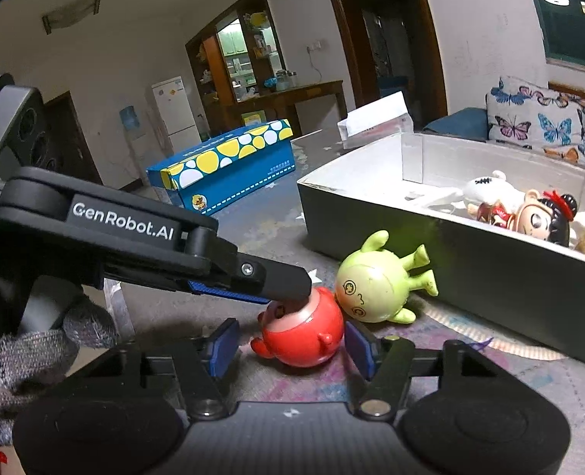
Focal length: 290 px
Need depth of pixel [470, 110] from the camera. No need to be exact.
1.3 metres.

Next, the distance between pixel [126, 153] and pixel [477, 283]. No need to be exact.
4.8 metres.

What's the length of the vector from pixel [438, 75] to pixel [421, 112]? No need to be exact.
1.8 metres.

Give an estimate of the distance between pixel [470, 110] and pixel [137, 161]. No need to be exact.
4.3 metres.

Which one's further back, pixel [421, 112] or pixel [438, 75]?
Pixel [421, 112].

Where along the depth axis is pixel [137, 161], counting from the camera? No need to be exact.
3.9 metres.

